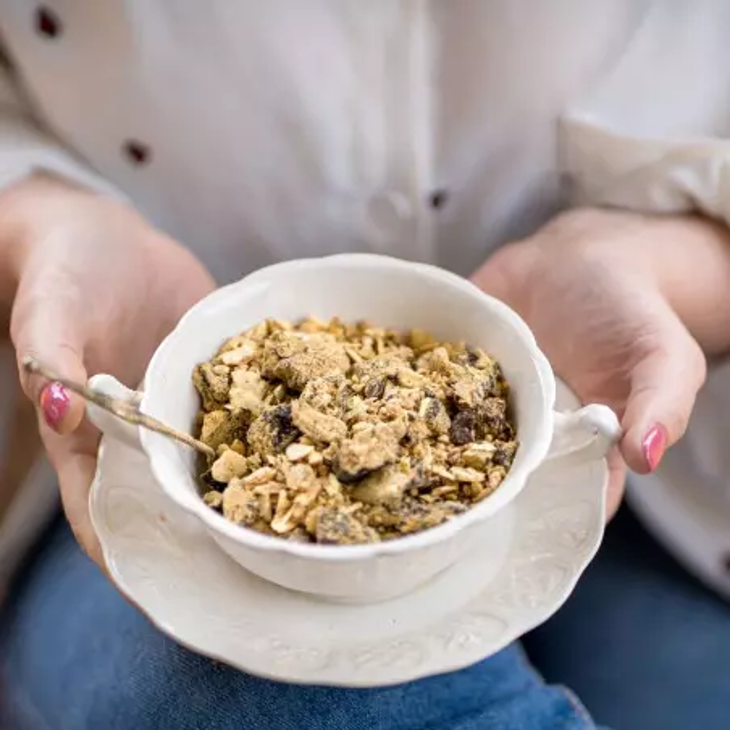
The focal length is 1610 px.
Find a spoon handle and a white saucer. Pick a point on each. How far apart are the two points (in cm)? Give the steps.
Spoon handle: at (117, 407), depth ≈ 46.9 cm
White saucer: at (328, 627), depth ≈ 47.7 cm
Offset across the image ≈ 8.9 cm
Depth offset = 47.7 - 46.9 = 0.8 cm
Straight-line distance = √(offset across the image² + depth offset²) = √(8.9² + 0.8²) = 8.9 cm
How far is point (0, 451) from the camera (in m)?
0.656
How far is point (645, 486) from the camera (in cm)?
65.0
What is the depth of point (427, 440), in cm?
48.4
